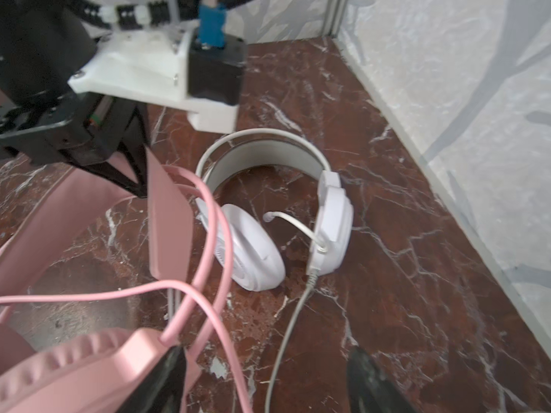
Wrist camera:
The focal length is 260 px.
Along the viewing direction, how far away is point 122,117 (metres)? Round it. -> It's about 0.16 metres away.
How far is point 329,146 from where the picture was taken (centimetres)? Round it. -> Roughly 44 centimetres from the viewpoint.
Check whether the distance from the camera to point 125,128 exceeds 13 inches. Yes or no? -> No
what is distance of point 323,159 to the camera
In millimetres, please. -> It's 359 millimetres away.
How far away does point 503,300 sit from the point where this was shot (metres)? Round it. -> It's about 0.34 metres away.
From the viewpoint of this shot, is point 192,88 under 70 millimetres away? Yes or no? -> No
